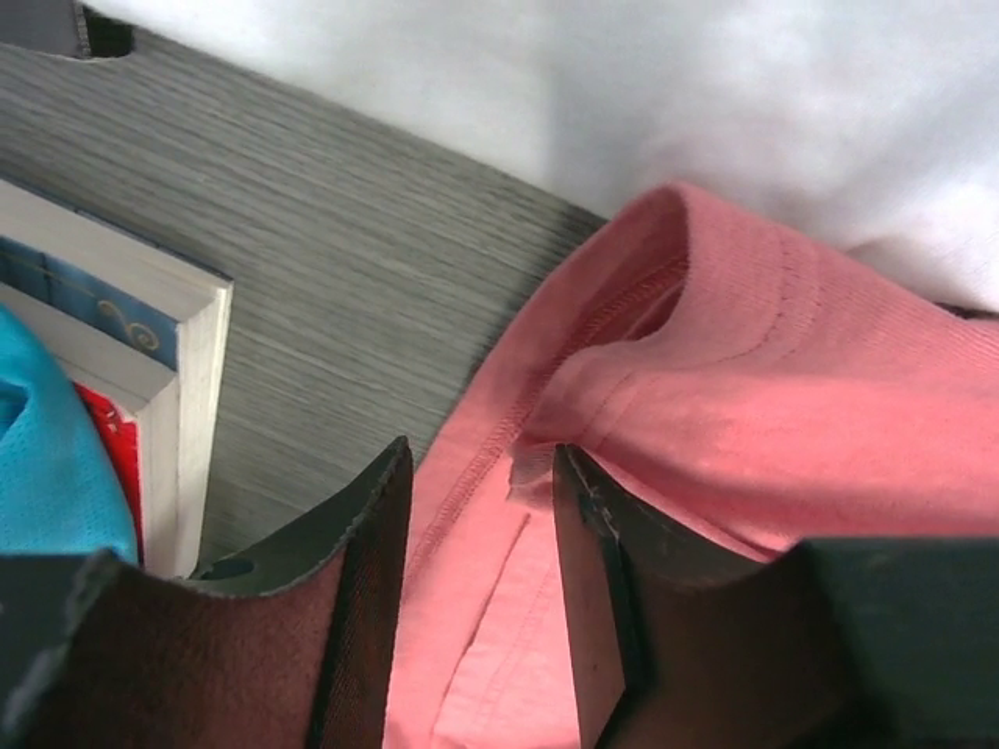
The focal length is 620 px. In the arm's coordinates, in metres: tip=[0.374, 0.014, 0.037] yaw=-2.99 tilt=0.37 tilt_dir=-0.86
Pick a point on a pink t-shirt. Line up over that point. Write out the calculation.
Pink t-shirt: at (760, 386)
Where the gripper would land: (502, 407)
Gap right in the image ≈ 0.060 m
Gap up in the image ≈ 0.022 m
Image right, in the arm's axes = (cos(yaw), sin(yaw)) = (cos(-2.99), sin(-2.99)) = (-0.989, -0.151)
Image up, in the arm's axes = (-sin(yaw), cos(yaw)) = (0.151, -0.989)
Move = gap right × image right + gap up × image up = 0.060 × (-0.989, -0.151) + 0.022 × (0.151, -0.989) = (-0.056, -0.031) m
Goal = tip + move = (0.374, 0.014) + (-0.056, -0.031) = (0.318, -0.017) m
Distance to move = √((-0.056)² + (-0.031)²) = 0.064 m
Lined up before moving (within 0.02 m)? 0.064 ≥ 0.02, so no
